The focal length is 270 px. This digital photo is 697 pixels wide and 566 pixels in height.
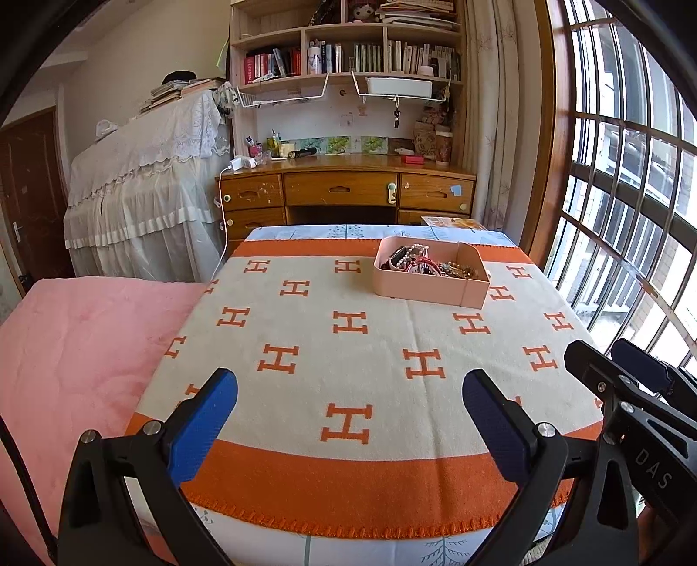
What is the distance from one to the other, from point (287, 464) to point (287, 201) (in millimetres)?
1104

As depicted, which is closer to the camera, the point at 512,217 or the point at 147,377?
the point at 147,377

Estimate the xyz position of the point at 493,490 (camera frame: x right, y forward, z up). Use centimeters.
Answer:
(13.3, 16.8, -17.7)

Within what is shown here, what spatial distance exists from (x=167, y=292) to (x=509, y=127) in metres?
1.35

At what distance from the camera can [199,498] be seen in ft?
0.54

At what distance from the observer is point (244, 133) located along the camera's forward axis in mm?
1211

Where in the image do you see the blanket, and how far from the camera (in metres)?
(349,279), 0.449 metres

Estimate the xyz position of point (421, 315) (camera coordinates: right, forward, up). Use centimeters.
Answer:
(10.5, 37.1, -2.8)

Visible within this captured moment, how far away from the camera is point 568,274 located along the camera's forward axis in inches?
28.43

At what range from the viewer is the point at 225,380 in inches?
3.88

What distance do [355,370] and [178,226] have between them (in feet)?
4.05

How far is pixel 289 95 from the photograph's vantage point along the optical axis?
1.18 m

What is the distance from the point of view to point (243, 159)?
3.626 feet

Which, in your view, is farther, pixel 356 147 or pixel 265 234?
pixel 356 147

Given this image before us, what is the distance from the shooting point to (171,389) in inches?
10.41

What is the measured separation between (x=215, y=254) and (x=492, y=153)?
54.92 inches

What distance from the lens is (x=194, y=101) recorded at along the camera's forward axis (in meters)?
0.93

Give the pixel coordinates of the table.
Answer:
[370, 544]

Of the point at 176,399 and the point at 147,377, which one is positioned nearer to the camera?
the point at 176,399
